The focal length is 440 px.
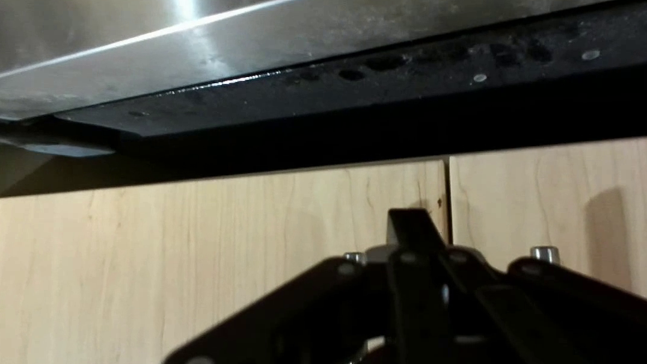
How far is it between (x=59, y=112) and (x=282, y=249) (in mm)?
209

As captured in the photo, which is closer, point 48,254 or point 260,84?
point 260,84

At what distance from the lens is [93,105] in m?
0.330

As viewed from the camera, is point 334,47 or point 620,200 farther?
point 334,47

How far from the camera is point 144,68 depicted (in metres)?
0.254

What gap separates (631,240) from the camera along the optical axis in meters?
0.195

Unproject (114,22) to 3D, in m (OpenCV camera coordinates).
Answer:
(-0.102, -0.078, 0.218)

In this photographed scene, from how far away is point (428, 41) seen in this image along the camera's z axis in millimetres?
238

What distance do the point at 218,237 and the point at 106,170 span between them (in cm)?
20.6

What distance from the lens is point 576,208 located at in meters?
0.205

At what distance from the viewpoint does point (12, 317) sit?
0.370 metres

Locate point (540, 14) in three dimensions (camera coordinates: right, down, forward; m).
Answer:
(0.102, -0.079, 0.210)

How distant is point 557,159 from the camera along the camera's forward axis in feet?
0.692

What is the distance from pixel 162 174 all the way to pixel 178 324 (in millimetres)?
169

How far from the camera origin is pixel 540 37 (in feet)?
0.761

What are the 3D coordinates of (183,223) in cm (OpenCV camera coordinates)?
(-9.8, 2.9, 31.1)

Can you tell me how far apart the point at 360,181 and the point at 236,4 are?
4.67 inches

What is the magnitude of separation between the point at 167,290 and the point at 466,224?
208 millimetres

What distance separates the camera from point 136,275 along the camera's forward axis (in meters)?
0.322

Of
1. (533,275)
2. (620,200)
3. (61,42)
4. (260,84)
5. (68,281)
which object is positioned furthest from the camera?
(68,281)

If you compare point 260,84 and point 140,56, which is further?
point 260,84

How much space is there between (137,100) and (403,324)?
29.1 cm

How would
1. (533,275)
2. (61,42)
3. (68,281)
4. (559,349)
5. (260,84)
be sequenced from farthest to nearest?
(68,281)
(260,84)
(61,42)
(533,275)
(559,349)
